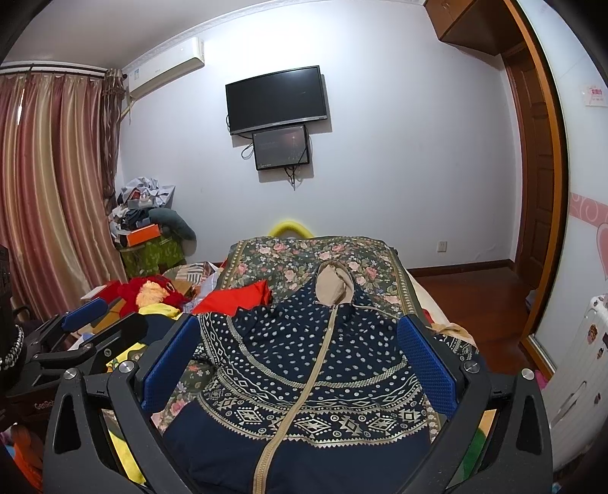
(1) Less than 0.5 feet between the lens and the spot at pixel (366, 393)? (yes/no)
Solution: no
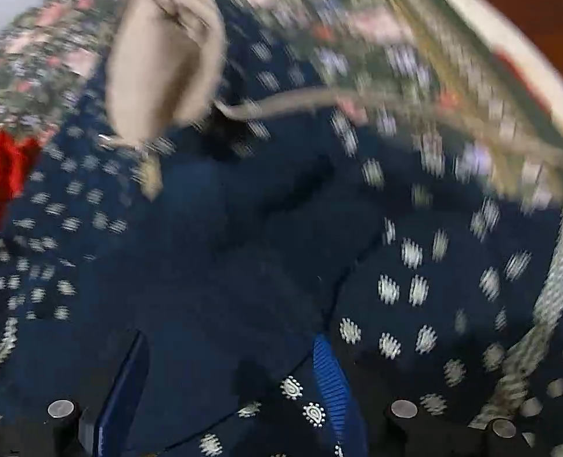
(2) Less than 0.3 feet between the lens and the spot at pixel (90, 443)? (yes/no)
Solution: yes
